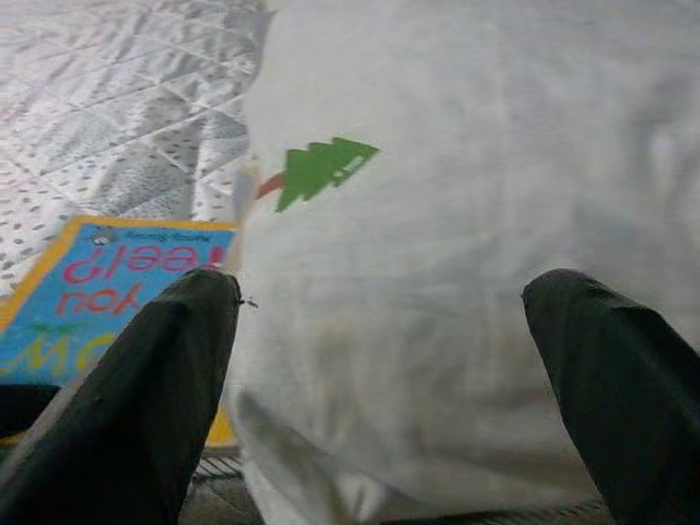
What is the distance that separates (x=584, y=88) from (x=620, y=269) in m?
0.073

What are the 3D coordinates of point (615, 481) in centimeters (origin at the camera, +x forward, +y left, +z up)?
(7.4, -4.4, -3.7)

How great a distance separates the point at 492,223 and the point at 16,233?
14.34 inches

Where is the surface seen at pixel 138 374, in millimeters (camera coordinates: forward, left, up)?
(61, 29, -16)

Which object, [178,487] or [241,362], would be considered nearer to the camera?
[178,487]

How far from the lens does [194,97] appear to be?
518 mm

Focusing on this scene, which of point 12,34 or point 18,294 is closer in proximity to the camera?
point 18,294

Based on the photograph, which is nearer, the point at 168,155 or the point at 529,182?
the point at 529,182

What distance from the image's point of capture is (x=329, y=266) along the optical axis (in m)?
0.171

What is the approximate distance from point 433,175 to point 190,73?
0.502 meters

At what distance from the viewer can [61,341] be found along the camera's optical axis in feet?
0.891

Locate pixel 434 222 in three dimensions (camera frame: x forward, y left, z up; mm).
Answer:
(164, -31, 14)

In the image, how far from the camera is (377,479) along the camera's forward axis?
18.0cm

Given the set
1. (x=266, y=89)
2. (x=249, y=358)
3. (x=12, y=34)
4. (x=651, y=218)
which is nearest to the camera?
(x=651, y=218)

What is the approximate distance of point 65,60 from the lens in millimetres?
597

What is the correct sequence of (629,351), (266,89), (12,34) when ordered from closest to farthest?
(629,351), (266,89), (12,34)

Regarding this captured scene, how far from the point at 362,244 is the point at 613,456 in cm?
11.0

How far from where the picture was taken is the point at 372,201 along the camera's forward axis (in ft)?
0.568

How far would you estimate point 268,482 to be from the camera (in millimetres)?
192

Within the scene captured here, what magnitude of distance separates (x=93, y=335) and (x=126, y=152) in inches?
8.90

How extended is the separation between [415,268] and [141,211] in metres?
0.293

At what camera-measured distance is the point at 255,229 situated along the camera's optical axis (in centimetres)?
19.0

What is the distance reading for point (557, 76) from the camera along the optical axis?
0.578 ft
